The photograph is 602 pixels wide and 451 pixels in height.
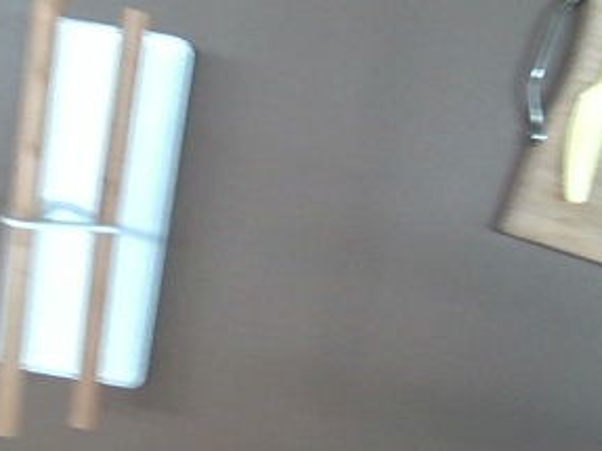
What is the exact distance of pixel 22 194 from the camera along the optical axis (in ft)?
1.365

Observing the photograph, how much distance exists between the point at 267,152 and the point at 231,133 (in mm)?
27

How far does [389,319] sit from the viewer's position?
57.9cm

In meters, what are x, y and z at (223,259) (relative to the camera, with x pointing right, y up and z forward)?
(-0.055, -0.024, 0.563)

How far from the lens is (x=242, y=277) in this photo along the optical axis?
0.566 m

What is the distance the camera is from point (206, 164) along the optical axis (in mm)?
555

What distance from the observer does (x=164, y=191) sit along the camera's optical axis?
54.5 centimetres

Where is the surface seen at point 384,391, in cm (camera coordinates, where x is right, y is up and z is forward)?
(5.9, -11.9, 58.3)

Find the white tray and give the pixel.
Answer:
(91,210)

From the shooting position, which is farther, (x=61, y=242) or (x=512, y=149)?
(x=512, y=149)

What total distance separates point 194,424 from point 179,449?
2.2cm

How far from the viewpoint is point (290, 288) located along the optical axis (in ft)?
1.869

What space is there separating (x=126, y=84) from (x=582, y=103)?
30.0 cm

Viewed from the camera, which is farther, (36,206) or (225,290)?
(225,290)

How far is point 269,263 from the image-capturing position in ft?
1.859

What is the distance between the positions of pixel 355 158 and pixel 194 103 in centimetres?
11.5

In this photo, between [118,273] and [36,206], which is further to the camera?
[118,273]

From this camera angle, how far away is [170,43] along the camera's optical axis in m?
0.536
